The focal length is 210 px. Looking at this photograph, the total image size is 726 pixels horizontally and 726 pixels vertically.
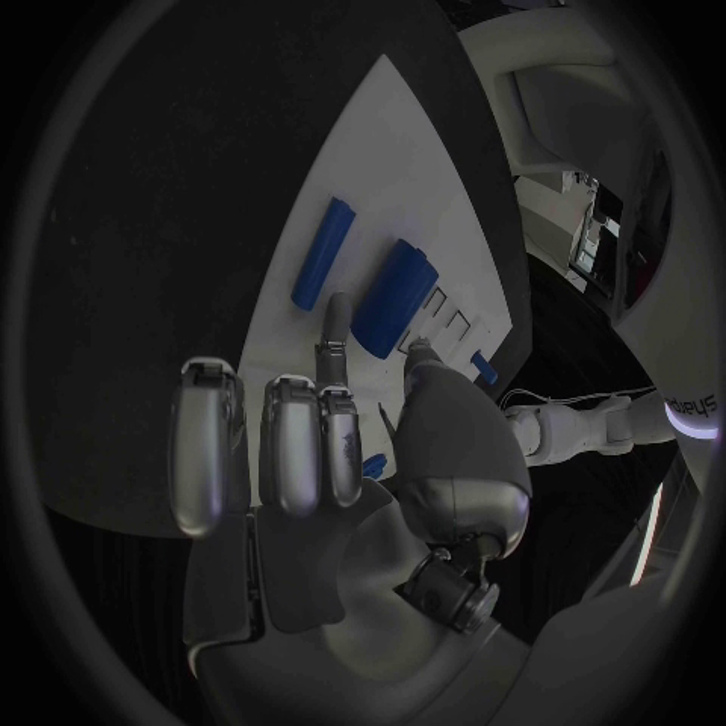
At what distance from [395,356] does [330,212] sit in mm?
129

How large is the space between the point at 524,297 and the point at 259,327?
16.13 inches

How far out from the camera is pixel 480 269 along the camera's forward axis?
18.6 centimetres

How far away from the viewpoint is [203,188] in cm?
6.7

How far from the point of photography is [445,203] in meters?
0.13

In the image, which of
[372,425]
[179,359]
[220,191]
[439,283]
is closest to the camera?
[220,191]

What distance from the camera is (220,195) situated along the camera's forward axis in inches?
2.88

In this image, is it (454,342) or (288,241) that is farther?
(454,342)

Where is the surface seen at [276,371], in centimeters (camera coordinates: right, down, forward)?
(-5.8, 0.5, 13.9)

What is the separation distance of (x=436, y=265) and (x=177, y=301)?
0.612 feet

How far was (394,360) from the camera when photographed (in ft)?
0.65

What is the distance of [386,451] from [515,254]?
0.31 metres

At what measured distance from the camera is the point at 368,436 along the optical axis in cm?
25.8

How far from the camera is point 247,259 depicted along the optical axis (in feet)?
0.32

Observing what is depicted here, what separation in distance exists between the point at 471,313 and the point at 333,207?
0.20 metres

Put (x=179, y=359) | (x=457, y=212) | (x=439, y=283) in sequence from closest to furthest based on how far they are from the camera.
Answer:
1. (x=179, y=359)
2. (x=457, y=212)
3. (x=439, y=283)

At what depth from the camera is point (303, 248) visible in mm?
104

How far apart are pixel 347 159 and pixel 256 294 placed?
0.261 feet

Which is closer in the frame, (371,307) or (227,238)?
(227,238)

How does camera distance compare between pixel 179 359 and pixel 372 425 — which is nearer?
pixel 179 359

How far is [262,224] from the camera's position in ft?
0.30

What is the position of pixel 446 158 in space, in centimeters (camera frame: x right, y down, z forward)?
(6.4, -11.6, 10.8)

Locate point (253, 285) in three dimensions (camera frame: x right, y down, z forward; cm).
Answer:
(-6.0, -3.5, 10.5)
